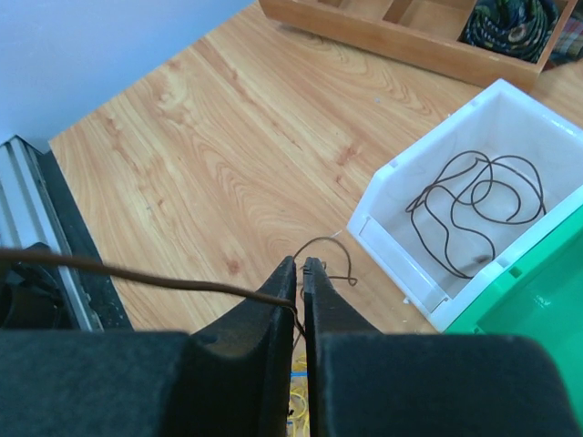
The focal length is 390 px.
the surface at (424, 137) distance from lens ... 31.7cm.
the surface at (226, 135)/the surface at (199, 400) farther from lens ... The surface at (226, 135).
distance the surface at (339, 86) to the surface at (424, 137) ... 19.0cm.
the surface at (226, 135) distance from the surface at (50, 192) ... 25.9cm.
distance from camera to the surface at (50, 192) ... 54.5cm.
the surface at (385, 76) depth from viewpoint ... 46.0cm.
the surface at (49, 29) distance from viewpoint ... 51.9cm.
